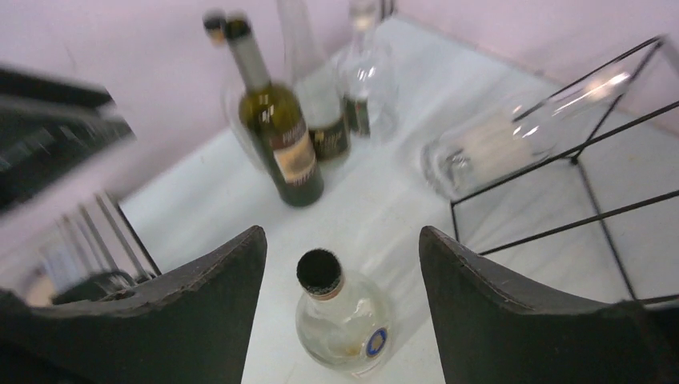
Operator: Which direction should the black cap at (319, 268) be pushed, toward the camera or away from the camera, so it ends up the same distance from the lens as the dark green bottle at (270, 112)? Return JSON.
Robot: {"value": "away from the camera"}
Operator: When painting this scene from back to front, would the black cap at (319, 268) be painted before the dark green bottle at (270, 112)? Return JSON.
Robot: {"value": "no"}
